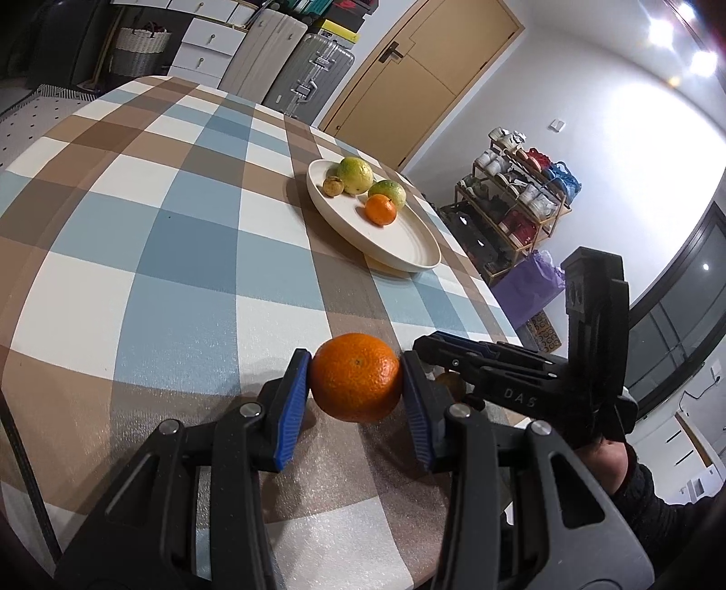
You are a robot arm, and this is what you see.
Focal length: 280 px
- dist the surface at x=465, y=81 to the surface at x=353, y=310: 2.80 metres
- the surface at x=400, y=151 ↔ the surface at x=239, y=350 distance: 2.75 metres
- estimated depth of the surface at x=569, y=401: 0.11 metres
- nearest pick (the surface at x=400, y=151, the surface at x=562, y=218): the surface at x=562, y=218
